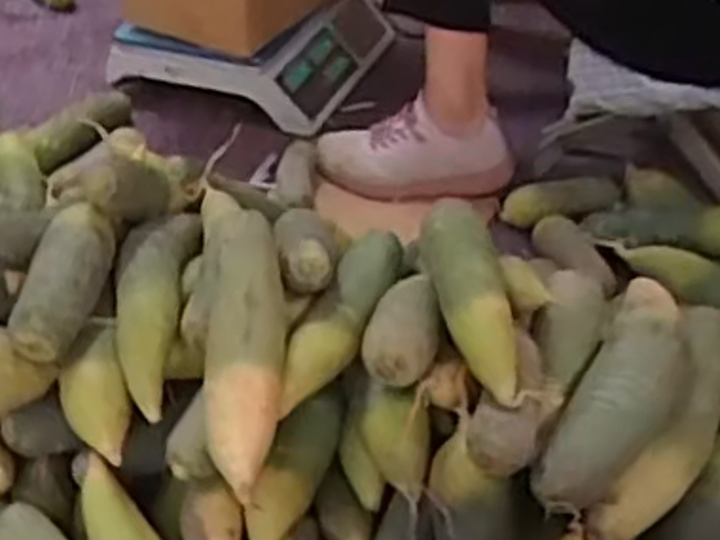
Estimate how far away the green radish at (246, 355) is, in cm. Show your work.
Edge pixels: (259, 211), (230, 488)
Physical size: about 20.6 cm
Size in pixels = sqrt((259 - 230)^2 + (488 - 211)^2) = 279 px
Focal length: about 1080 px
Depth = focal length * physical size / size in pixels = 1080 * 20.6 / 279 = 79.7 cm
